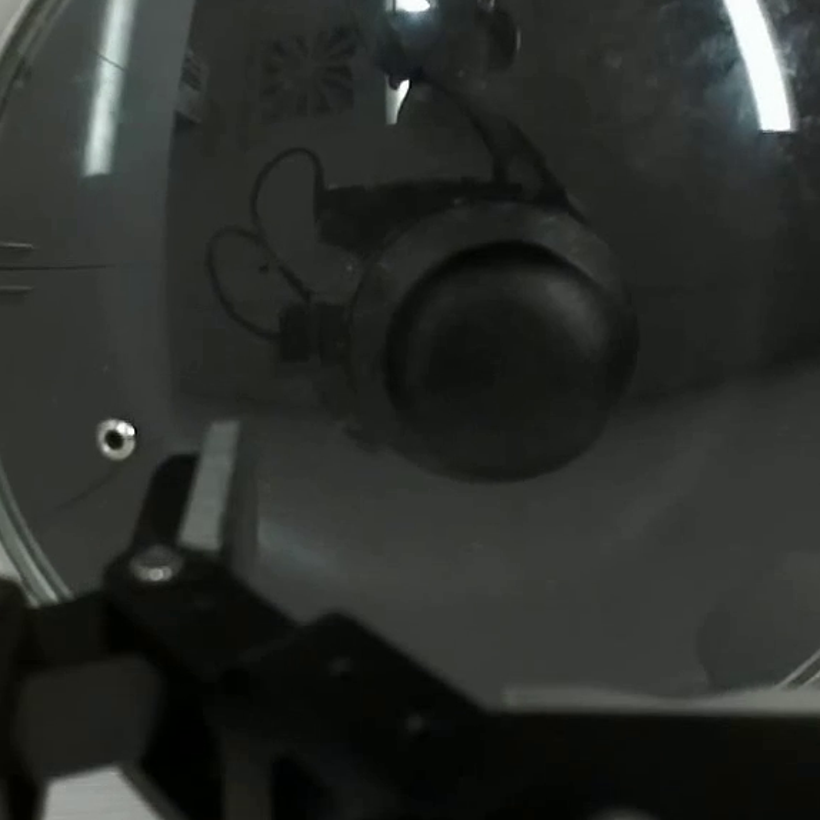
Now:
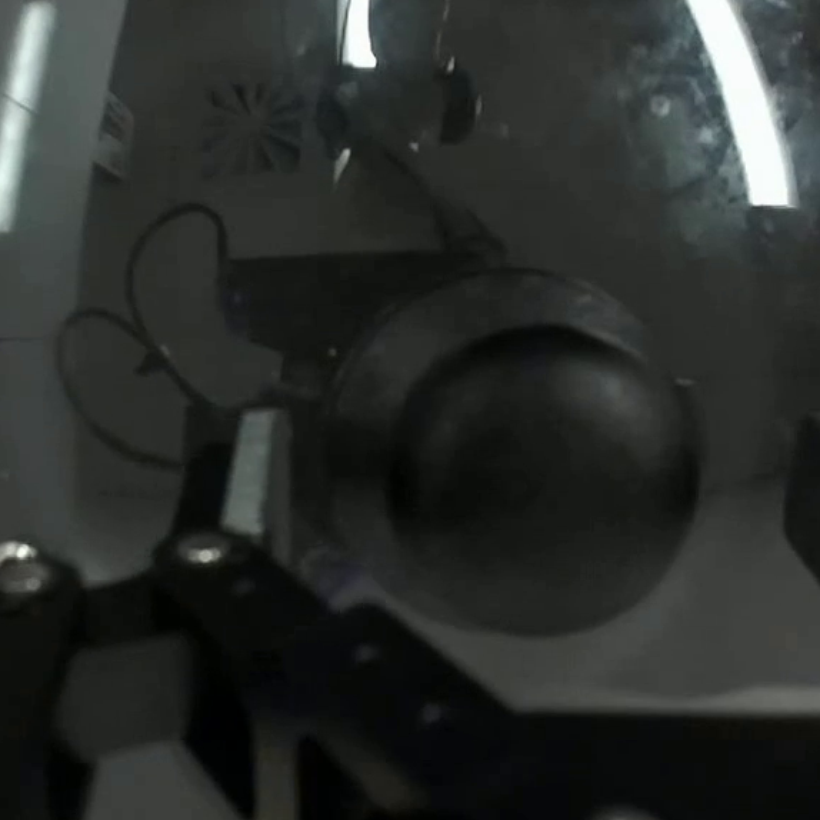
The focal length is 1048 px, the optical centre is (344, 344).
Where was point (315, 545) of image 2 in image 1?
[345, 415]
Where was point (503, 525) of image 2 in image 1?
[479, 404]
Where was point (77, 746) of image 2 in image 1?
on the gripper
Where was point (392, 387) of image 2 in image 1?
[393, 300]
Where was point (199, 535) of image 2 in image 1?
on the gripper
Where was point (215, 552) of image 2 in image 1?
on the gripper
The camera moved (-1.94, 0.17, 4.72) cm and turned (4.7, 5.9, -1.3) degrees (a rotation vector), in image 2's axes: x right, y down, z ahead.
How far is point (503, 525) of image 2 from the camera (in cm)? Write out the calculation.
In image 1: (479, 404)
Lens distortion: small
Corrected for the turn = (479, 404) rotated by (-4.7, -5.9, 1.3) degrees = (369, 492)
Shift in x = 369 - 503 = -134 px
Pixels from centre = 369 - 344 = 25 px
Depth = (focal length * move right - pixels from centre * move ahead) / shift = (1048 * (-1.94) - 25 * 4.72) / (-134) = (-2033.12 - 118) / (-134) = -2151.12 / (-134) = 16.1 cm
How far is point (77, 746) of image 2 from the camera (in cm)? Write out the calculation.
In image 1: it moves with the camera, so can't triangulate
Depth ~ 10.9 cm
